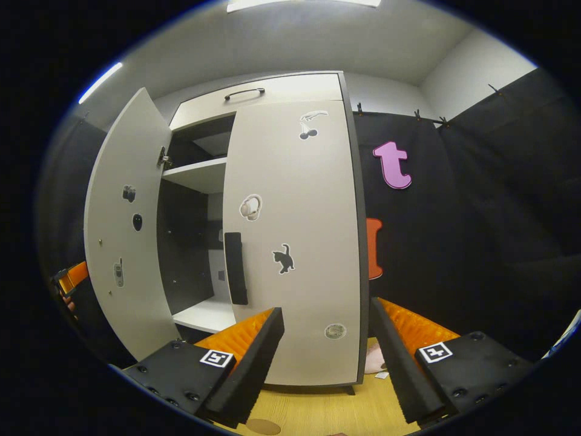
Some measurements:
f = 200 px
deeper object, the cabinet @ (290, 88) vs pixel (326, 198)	the cabinet @ (290, 88)
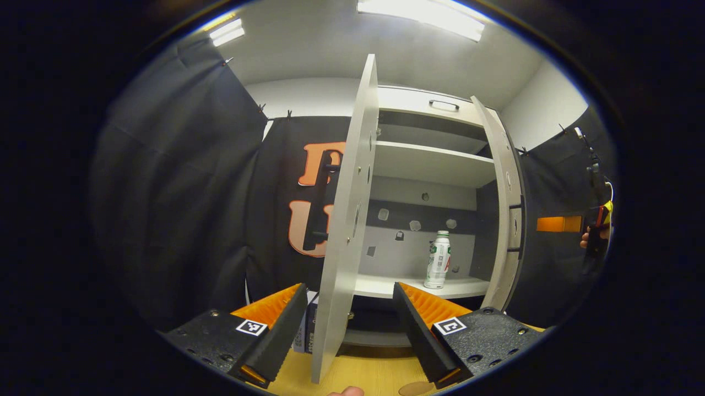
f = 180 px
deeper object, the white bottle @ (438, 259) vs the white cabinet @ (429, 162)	the white cabinet
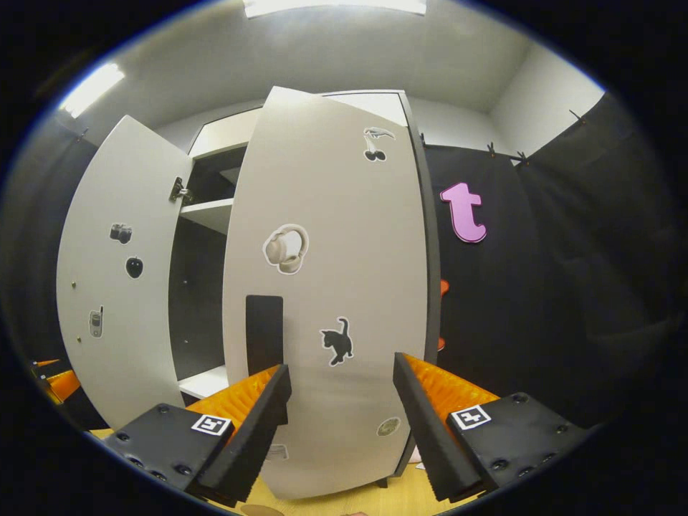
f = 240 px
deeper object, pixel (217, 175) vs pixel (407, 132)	pixel (217, 175)
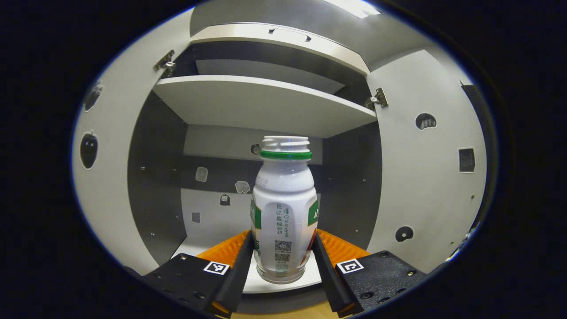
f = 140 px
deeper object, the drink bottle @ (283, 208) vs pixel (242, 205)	pixel (242, 205)
